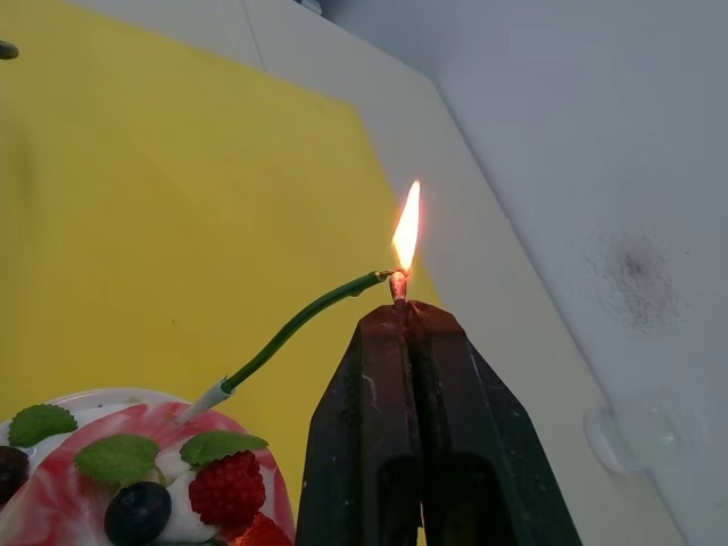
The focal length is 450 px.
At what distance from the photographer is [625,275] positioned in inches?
22.77

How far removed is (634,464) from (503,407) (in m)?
0.51

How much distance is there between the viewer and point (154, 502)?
11.4 centimetres

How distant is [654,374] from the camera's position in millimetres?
546

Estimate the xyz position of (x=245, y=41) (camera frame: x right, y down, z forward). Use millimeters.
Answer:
(-124, -241, 452)

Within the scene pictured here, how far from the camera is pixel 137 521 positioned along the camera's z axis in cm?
11.0

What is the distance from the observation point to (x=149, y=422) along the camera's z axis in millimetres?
139

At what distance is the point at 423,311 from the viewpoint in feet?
0.29

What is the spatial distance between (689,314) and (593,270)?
124mm

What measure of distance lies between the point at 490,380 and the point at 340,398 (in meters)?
0.02

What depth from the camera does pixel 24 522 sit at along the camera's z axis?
10.6 centimetres

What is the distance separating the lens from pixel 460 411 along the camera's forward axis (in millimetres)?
64

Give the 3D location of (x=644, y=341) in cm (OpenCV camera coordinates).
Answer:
(35.0, 8.3, 55.6)

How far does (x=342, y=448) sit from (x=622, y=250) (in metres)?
0.63

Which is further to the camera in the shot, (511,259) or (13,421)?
(511,259)

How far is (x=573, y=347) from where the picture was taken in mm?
547

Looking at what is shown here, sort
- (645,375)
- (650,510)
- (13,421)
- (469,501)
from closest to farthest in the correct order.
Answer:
(469,501) → (13,421) → (650,510) → (645,375)

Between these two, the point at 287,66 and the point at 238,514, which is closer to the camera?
the point at 238,514

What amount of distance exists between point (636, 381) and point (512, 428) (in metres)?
0.60

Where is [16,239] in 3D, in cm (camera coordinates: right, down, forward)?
(-16.4, -1.7, 20.6)

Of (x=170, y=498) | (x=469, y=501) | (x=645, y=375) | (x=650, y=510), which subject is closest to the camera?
(x=469, y=501)
